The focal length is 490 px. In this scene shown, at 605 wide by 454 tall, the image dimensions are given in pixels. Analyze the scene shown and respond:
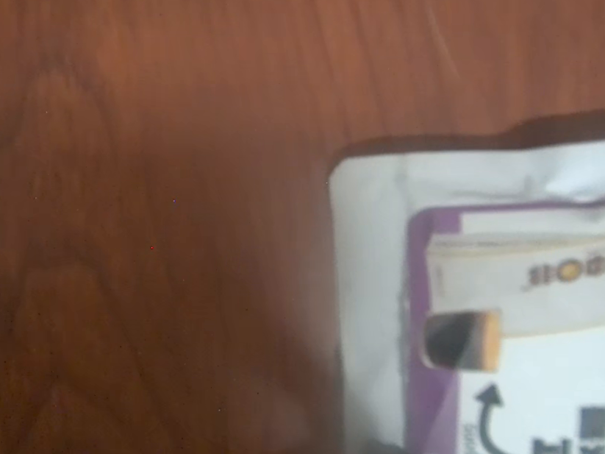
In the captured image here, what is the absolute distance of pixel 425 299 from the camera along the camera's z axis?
0.105m

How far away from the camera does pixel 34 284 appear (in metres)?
0.083

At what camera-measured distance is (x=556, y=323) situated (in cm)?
11.1

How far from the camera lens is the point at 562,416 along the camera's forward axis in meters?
0.114

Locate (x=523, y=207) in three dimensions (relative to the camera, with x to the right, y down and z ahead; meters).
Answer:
(0.037, -0.004, 0.108)

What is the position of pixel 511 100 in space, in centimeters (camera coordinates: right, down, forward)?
(3.6, -2.3, 10.9)

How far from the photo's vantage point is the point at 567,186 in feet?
0.368

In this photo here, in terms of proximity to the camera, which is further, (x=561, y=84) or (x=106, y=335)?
(x=561, y=84)

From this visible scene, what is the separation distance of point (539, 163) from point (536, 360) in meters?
0.034

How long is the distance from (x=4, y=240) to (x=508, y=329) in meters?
0.093

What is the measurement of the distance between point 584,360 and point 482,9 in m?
0.062

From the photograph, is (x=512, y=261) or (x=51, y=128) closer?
(x=51, y=128)

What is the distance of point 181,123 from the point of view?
0.087 metres

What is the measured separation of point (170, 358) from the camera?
0.094 m

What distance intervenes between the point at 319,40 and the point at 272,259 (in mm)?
39

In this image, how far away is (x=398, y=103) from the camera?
3.98 inches

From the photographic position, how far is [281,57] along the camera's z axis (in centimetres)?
9.2

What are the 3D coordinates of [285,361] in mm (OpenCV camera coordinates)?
(-5, 24, 102)

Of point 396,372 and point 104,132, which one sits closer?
point 104,132

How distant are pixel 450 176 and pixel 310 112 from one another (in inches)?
1.12

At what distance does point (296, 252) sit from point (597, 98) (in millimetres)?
62
